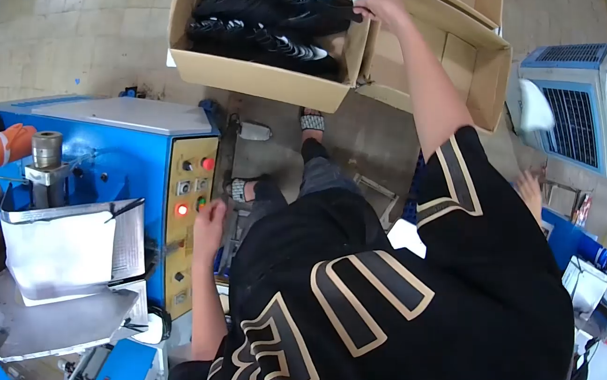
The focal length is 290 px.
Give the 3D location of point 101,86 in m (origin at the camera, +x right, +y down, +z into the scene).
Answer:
(-1.335, -0.690, 1.487)

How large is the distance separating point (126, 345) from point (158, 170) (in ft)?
3.449

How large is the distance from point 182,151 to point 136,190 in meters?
0.178

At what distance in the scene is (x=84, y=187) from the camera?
2.302 feet

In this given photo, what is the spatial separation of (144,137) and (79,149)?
25.1 cm

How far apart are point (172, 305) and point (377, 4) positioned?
111.4 centimetres

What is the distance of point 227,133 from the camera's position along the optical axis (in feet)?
5.079

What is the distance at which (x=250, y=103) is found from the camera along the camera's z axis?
141.6cm

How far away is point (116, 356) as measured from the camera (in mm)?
1046

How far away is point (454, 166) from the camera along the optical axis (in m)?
0.302

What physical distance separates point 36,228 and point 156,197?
0.376 metres

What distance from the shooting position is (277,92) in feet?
2.226

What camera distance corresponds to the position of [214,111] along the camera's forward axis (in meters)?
1.492

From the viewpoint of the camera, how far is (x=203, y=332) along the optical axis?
1.506ft

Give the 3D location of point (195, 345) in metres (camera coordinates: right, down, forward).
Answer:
(-0.187, 0.287, 0.443)

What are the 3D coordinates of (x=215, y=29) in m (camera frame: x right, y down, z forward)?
(-0.215, -0.412, 0.630)

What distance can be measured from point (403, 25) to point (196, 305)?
2.004 ft

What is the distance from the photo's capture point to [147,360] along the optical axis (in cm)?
111.3
